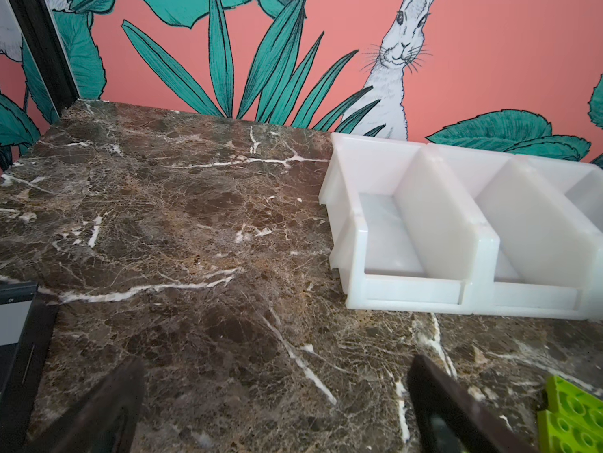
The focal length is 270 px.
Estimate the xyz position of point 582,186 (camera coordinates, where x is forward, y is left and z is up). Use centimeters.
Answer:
(40.4, -37.1, 5.1)

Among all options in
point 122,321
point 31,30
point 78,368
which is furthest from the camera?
point 31,30

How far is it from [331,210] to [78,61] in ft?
1.494

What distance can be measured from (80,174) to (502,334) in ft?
1.614

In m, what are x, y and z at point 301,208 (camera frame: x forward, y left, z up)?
(0.348, 0.002, 0.022)

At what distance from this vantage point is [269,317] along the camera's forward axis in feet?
0.827

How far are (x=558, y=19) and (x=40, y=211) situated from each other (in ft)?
2.393

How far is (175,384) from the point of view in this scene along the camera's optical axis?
20.3cm

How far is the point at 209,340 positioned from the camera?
228mm

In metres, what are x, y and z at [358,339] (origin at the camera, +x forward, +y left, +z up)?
(0.260, -0.050, -0.095)

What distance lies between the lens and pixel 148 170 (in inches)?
13.09

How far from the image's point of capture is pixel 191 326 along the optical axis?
9.10 inches

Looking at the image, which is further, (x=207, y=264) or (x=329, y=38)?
(x=329, y=38)

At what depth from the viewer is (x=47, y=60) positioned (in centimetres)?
36.3

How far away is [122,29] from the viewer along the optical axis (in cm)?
37.2

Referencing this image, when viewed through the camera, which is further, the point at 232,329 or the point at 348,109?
the point at 348,109

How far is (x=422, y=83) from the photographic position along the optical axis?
48.2 cm

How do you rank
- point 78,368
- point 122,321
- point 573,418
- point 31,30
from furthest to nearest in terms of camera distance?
point 31,30
point 573,418
point 122,321
point 78,368

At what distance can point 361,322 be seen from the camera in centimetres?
27.0

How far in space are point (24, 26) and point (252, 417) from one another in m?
0.535

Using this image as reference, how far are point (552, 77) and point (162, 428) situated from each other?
703mm

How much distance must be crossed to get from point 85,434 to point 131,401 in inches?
0.83

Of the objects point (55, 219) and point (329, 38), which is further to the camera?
point (329, 38)
